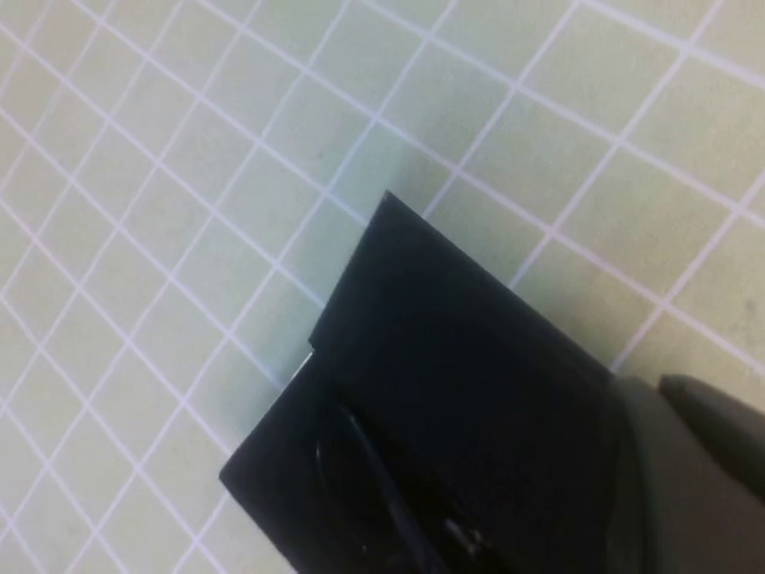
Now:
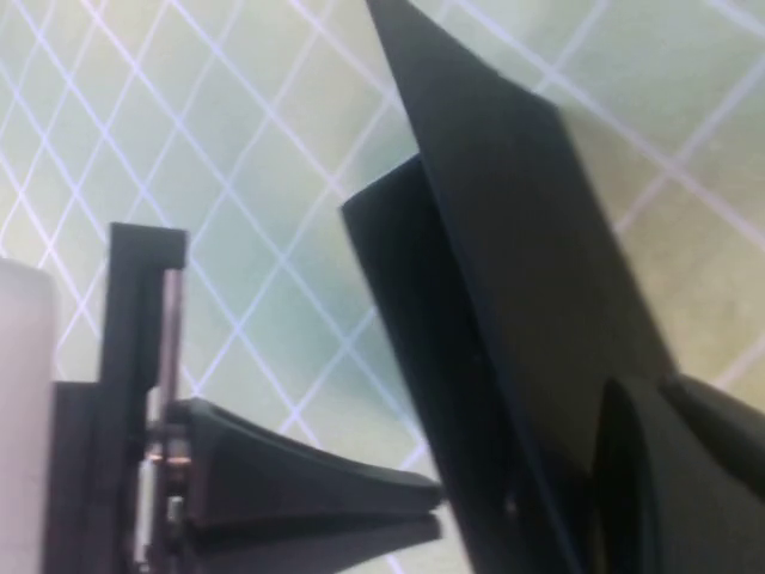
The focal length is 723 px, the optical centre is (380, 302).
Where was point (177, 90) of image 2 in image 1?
[73, 267]
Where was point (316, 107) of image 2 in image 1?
[208, 280]
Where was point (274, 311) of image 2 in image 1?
[174, 457]
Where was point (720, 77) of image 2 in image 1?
[513, 259]
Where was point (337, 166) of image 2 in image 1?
[230, 328]
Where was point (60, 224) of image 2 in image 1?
out of view
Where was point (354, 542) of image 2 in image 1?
out of view
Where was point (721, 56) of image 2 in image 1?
[512, 246]
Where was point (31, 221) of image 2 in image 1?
out of view
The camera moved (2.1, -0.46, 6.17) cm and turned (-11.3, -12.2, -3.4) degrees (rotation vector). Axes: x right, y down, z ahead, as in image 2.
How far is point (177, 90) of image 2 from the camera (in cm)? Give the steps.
In image 1: (73, 267)
Lens distortion: small
Corrected for the turn = (73, 267) rotated by (11.3, 12.2, 3.4) degrees = (242, 114)
Parallax in x = 242 - 177 = 65 px
Pixels from centre = 242 - 380 = -138 px
Depth = (focal length · move right - pixels from centre · move ahead) / parallax = (723 · 2.1 - (-138) · 6.17) / 65 = (1518.3 - (-851.46)) / 65 = 2369.76 / 65 = 36.5 cm
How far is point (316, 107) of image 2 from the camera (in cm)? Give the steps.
In image 1: (208, 280)
Lens distortion: small
Corrected for the turn = (208, 280) rotated by (11.3, 12.2, 3.4) degrees = (369, 131)
Parallax in x = 369 - 316 = 53 px
Pixels from centre = 369 - 380 = -11 px
Depth = (focal length · move right - pixels from centre · move ahead) / parallax = (723 · 2.1 - (-11) · 6.17) / 53 = (1518.3 - (-67.87)) / 53 = 1586.17 / 53 = 29.9 cm
